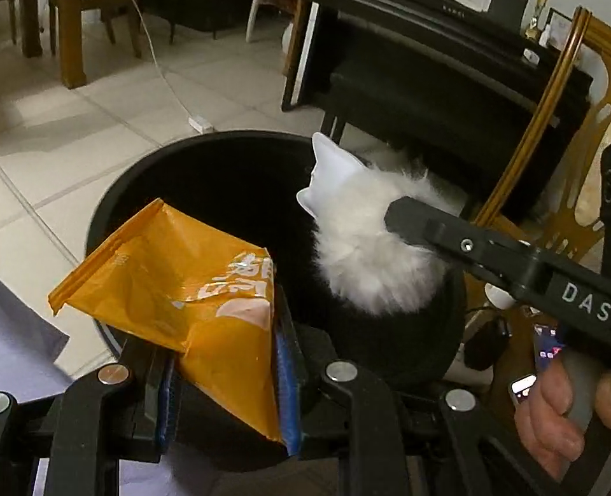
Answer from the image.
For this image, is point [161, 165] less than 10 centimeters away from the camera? Nope
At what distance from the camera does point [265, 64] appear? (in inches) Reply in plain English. Point [265, 64] lies at roughly 97.4 inches from the camera.
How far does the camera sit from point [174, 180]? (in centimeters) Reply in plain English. Point [174, 180] sits 29.4 centimeters from the camera.
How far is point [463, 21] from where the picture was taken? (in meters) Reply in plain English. Point [463, 21] sits 1.340 meters from the camera.
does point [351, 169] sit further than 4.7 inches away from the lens Yep
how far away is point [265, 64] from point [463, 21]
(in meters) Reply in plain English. The estimated distance from point [265, 64] to point [463, 21] is 1.514 meters.
